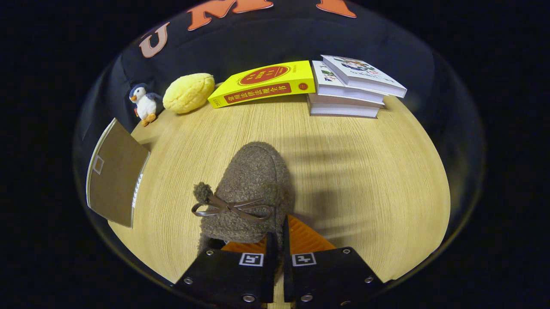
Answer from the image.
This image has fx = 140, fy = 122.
the yellow book at (264, 83) to the spot at (163, 134) dist = 0.35 m.
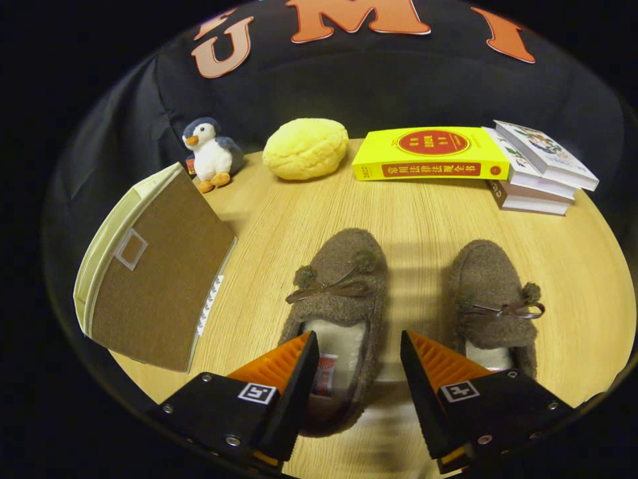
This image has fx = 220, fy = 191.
the plush penguin at (211, 154) to the table at (421, 219) dist = 0.51 m.
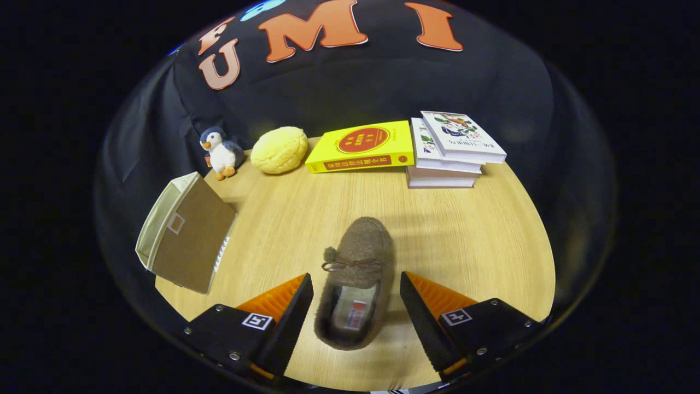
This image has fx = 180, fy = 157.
the spot at (461, 108) to the table at (465, 230) dist = 0.47 m.
